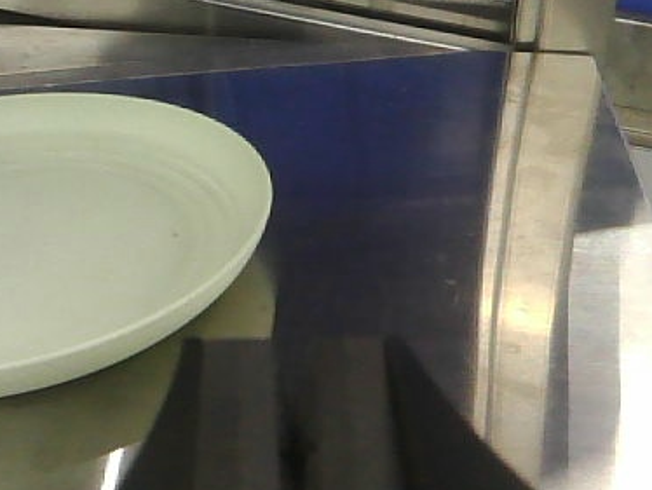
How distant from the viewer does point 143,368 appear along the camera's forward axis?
31.7cm

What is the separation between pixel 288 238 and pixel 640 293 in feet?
0.49

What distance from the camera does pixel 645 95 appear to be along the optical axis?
64.2cm

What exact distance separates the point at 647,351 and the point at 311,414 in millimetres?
268

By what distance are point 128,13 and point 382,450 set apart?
58.7 cm

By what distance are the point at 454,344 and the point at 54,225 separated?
0.18 metres

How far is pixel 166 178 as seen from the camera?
0.41 m

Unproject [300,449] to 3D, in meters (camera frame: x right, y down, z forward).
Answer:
(-0.003, 0.021, 0.092)

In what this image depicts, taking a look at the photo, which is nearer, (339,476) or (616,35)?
(339,476)

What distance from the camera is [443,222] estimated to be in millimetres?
408

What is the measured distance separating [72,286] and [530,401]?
0.598 ft

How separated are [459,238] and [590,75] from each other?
8.99 inches

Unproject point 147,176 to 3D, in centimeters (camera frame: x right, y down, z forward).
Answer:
(-8.7, -3.3, 41.7)

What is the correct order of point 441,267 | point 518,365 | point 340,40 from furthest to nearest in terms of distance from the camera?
1. point 340,40
2. point 441,267
3. point 518,365

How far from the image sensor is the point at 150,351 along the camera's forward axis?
12.78 inches

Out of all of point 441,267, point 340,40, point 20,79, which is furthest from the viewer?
point 340,40

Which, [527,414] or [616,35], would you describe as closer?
[527,414]

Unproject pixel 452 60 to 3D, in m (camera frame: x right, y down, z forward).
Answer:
(0.087, -0.127, 0.585)

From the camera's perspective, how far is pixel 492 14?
63.0 centimetres

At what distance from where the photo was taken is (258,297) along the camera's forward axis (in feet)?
1.16

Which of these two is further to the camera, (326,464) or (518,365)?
(518,365)

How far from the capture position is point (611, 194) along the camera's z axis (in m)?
0.43

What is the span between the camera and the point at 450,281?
0.37 metres
